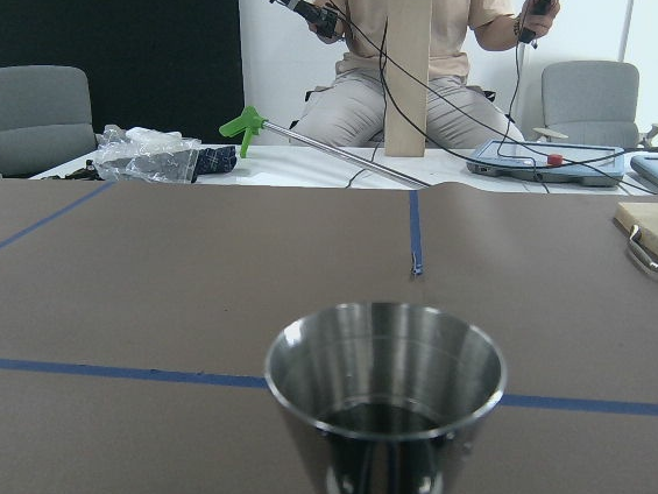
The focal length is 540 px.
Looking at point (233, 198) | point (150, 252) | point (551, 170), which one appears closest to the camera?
point (150, 252)

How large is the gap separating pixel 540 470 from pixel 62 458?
238 millimetres

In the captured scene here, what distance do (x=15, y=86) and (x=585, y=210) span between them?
224.9 centimetres

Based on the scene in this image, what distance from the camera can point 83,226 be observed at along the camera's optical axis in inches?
22.96

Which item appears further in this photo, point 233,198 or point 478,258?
point 233,198

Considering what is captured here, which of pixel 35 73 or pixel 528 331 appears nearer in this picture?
pixel 528 331

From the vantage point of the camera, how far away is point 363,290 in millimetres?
437

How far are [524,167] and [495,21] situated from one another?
715mm

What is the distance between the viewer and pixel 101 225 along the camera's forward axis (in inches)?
23.06

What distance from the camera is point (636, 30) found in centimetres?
229.9

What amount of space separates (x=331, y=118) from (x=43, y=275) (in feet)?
3.60

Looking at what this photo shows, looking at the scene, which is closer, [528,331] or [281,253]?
[528,331]

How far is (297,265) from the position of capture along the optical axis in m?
0.48

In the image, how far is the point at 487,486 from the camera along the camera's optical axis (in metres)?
0.25

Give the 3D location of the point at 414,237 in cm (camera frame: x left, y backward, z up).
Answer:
(-8.5, -53.9, 1.0)

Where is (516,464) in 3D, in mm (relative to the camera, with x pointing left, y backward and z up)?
(-92, -267, -107)

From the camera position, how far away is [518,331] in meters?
0.38

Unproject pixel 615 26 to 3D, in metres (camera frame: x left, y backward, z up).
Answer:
(-1.234, -2.298, 0.952)

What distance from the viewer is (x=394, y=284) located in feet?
1.46

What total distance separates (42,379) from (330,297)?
0.669 feet

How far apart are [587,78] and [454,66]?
94.3cm

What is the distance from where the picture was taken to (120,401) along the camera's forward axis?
31.7cm

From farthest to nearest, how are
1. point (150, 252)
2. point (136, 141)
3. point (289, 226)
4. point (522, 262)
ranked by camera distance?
point (136, 141), point (289, 226), point (150, 252), point (522, 262)
